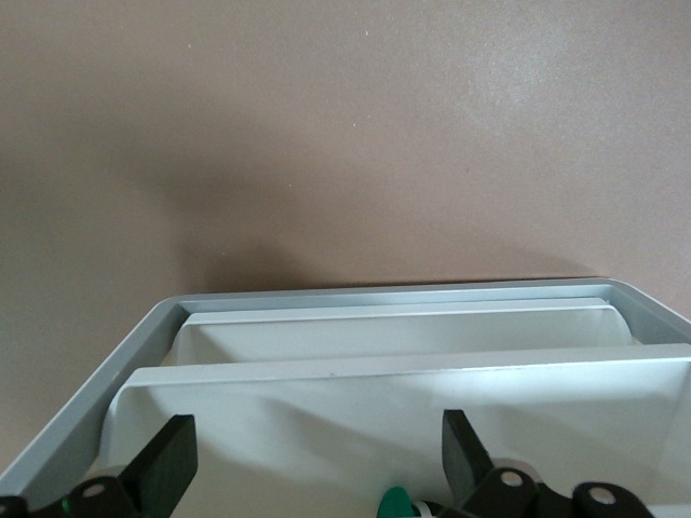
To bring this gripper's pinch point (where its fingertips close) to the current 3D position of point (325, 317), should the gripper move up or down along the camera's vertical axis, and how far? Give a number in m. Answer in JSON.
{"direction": "up", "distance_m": 0.032}

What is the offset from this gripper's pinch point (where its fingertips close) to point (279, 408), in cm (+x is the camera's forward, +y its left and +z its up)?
(1.8, 2.0, -0.1)

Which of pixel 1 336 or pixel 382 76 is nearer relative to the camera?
pixel 382 76

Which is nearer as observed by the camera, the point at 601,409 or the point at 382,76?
the point at 601,409

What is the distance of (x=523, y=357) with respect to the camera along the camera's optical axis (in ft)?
0.595

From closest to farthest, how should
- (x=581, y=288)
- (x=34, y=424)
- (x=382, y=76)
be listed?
1. (x=382, y=76)
2. (x=581, y=288)
3. (x=34, y=424)

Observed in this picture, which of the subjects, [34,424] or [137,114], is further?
[34,424]

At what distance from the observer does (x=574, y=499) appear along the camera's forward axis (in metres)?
0.098

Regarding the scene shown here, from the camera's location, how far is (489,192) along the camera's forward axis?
0.796 feet

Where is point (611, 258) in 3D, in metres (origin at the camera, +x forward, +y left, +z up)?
(0.256, -0.162, 0.003)

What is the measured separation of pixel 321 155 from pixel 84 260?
0.539 feet

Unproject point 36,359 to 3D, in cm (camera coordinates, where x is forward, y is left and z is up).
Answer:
(29.0, 21.9, -6.7)

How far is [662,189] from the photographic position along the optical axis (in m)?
0.240

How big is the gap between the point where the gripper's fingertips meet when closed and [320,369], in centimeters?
2.3

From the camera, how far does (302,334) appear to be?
0.781ft

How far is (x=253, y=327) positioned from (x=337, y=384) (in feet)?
0.259

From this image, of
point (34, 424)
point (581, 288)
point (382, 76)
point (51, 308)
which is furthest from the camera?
point (34, 424)

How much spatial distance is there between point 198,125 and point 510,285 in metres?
0.202

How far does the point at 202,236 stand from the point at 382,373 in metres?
0.144

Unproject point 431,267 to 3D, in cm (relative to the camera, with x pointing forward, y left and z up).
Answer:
(25.9, -5.1, -0.2)

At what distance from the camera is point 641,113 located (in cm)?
22.5

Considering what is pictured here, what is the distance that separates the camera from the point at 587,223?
9.77 inches

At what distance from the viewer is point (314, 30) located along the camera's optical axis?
0.214m

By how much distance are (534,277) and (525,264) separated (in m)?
0.012

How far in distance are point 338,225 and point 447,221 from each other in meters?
0.065

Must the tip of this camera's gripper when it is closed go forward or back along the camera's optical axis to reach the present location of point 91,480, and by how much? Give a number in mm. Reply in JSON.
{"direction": "back", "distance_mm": 59}

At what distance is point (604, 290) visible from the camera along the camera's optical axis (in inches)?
9.69
